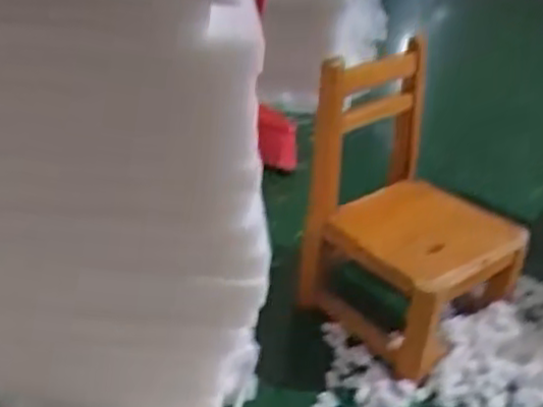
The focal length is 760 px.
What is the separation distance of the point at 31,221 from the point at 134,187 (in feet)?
0.35

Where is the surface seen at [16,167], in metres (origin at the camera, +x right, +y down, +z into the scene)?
(-0.234, -0.033, 0.699)

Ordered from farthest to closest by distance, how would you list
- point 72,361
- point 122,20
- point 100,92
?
point 72,361
point 122,20
point 100,92

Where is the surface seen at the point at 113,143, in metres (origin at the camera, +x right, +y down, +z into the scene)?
(-0.145, -0.055, 0.701)

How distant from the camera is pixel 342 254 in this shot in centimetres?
124.1

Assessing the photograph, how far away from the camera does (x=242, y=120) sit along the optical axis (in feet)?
2.20

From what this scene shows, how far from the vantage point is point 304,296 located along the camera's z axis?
131.3cm

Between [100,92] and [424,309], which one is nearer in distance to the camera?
[100,92]

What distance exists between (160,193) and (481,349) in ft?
2.05

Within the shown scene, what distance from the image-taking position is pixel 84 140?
681mm

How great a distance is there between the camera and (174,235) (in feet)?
2.49

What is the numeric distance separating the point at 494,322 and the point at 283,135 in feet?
2.51

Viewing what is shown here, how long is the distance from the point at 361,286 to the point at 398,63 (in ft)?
1.24

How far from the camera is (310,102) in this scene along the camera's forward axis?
6.739ft

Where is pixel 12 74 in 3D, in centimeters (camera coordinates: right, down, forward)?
(-21.2, -10.6, 62.4)

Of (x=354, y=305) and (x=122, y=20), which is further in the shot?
(x=354, y=305)

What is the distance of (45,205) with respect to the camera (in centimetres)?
72.4

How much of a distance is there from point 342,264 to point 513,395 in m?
0.33

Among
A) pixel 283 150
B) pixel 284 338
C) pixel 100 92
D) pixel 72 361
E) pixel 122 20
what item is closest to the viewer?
pixel 100 92

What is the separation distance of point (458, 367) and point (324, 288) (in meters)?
0.27

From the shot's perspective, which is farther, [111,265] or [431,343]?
[431,343]

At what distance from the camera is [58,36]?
54.1cm

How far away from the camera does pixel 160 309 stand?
771 millimetres
